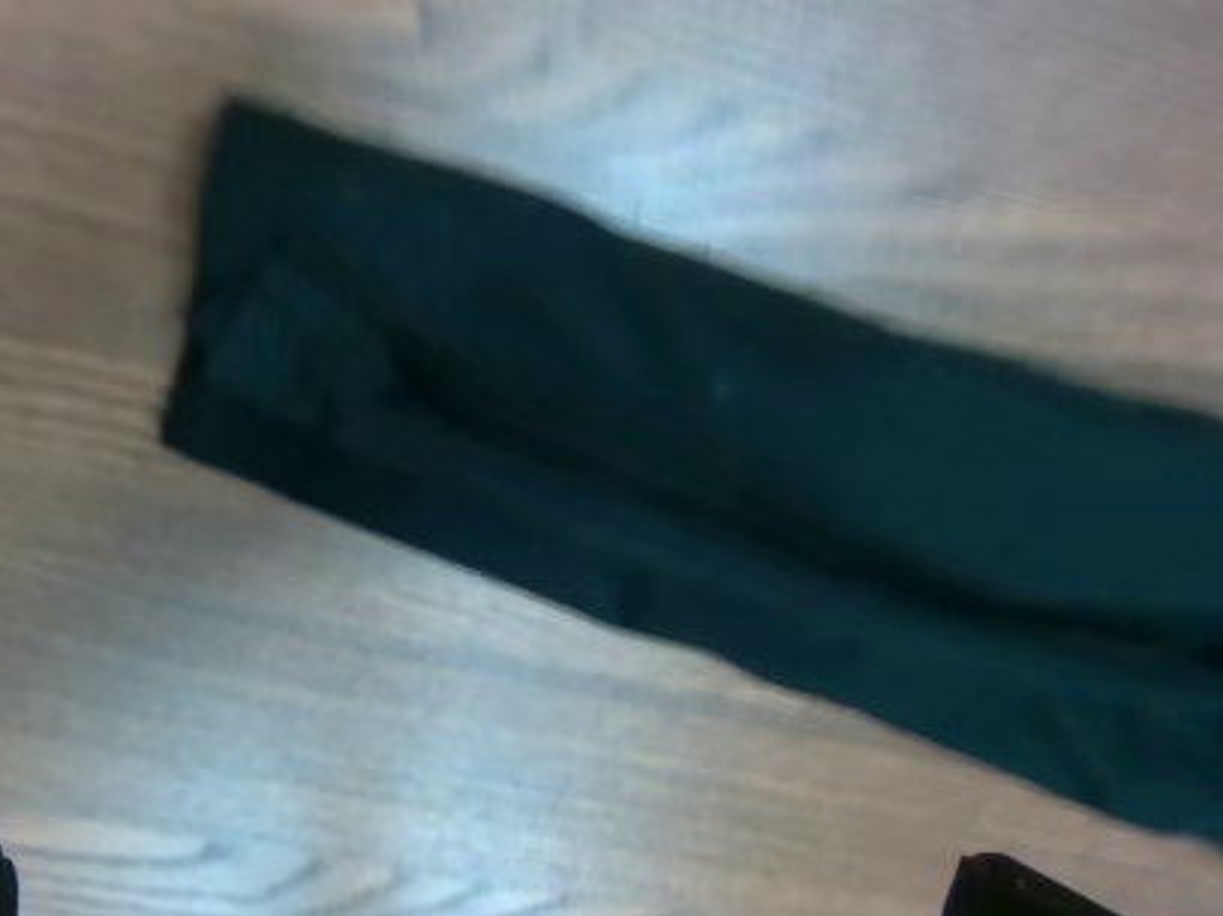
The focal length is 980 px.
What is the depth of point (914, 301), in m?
0.325
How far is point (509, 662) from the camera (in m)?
0.344
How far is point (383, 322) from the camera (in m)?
0.297
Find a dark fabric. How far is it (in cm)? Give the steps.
Pixel: (999, 554)
Edges: (774, 679), (909, 338)
Apparent size = √((909 − 774)² + (679 − 338)²) = 367 px
True size ≈ 12.4 cm
Distance from the camera = focal length × true size ÷ apparent size = 980 × 12.4 ÷ 367 = 33.1 cm
